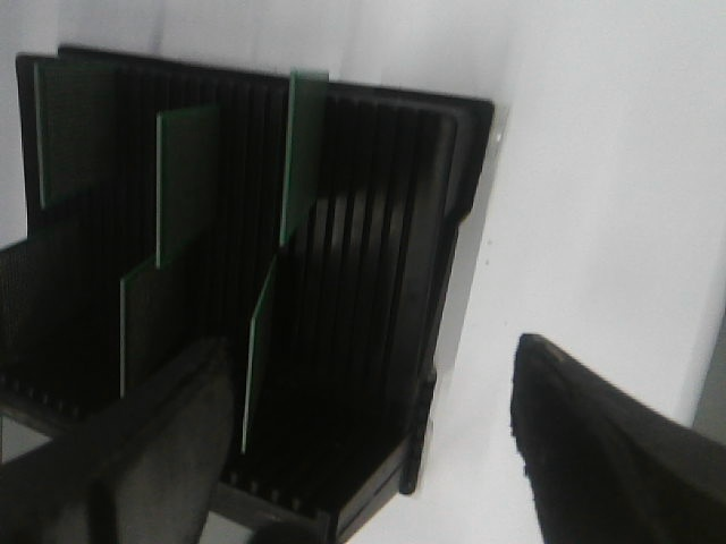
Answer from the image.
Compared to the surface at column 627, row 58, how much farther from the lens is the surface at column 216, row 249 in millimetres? 56 mm
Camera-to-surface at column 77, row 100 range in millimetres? 250 mm
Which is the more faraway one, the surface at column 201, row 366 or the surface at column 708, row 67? the surface at column 708, row 67
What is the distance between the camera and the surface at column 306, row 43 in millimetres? 286 mm
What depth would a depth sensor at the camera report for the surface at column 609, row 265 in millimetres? 245 mm
